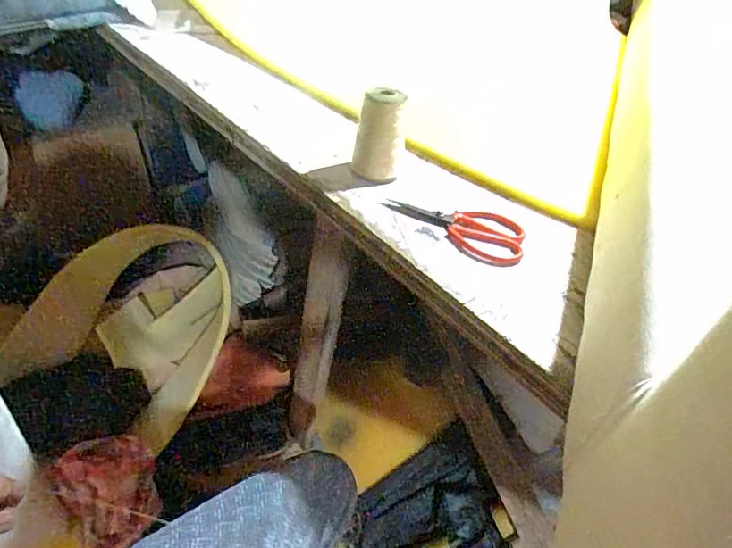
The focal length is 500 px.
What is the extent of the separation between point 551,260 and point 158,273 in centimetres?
100.5

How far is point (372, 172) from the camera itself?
2.309 feet

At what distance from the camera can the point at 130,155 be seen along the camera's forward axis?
129.0 cm

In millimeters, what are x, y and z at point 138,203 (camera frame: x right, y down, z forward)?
(-611, -189, 1389)

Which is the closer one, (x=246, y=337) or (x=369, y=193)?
(x=369, y=193)

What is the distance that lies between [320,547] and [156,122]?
101.2 centimetres

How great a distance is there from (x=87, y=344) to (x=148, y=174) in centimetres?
46.8

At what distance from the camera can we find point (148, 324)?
3.758 ft

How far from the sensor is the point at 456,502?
0.986 metres

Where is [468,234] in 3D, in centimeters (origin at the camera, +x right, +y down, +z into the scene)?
(13.3, -5.1, 63.6)

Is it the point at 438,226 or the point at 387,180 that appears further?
the point at 387,180

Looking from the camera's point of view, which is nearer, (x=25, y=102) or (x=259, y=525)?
(x=259, y=525)

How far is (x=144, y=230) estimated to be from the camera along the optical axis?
3.662 feet

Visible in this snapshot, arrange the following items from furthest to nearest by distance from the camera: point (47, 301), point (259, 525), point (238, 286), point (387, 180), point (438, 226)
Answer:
point (238, 286) → point (47, 301) → point (387, 180) → point (438, 226) → point (259, 525)

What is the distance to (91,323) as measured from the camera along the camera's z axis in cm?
110.9

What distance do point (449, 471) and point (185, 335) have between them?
65.0 centimetres

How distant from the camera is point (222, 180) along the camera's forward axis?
1290 millimetres

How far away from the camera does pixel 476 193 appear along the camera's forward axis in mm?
709

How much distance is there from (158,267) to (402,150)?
895mm

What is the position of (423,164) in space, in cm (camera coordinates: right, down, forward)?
(8.7, -16.4, 74.6)

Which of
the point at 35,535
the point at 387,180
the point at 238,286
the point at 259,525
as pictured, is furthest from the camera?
the point at 238,286

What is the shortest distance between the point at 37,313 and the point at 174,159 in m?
0.471

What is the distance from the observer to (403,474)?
1046 millimetres
